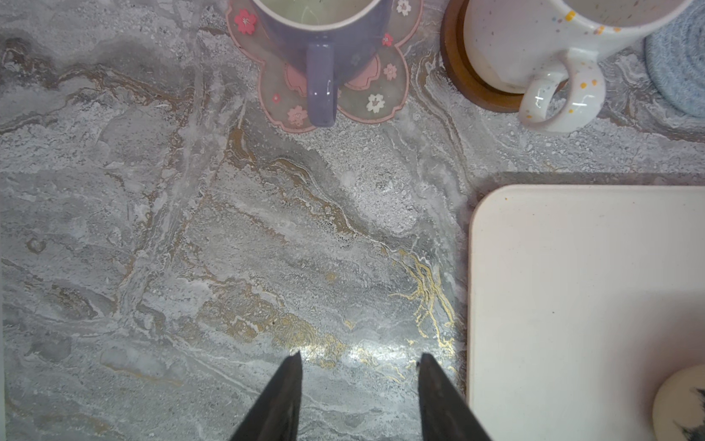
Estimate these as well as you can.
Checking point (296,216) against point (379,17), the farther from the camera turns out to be point (296,216).
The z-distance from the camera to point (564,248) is 229 mm.
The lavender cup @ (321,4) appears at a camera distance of 220 mm.
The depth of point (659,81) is 218 mm.
